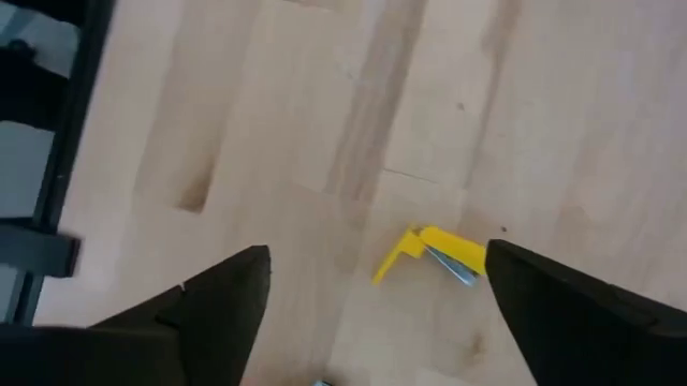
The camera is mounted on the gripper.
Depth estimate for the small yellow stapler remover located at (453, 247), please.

~173 mm

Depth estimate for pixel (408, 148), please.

~187 mm

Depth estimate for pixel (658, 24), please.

~173 mm

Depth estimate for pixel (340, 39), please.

~194 mm

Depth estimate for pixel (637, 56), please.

~174 mm

